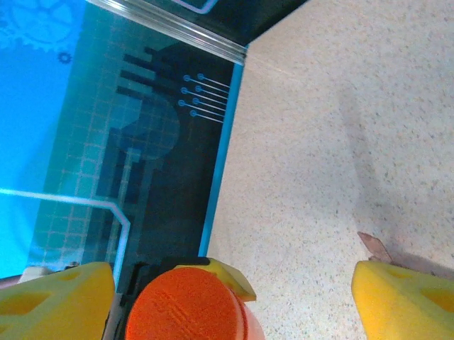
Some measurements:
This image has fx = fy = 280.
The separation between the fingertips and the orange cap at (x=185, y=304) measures 0.04 m.
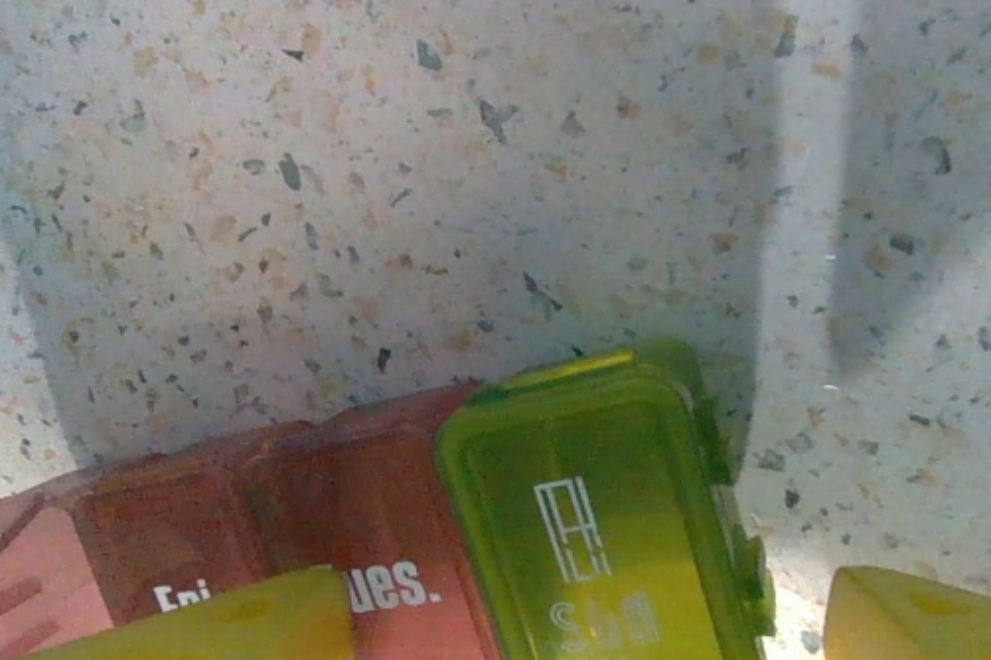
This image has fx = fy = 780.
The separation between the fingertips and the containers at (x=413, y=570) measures 0.02 m.
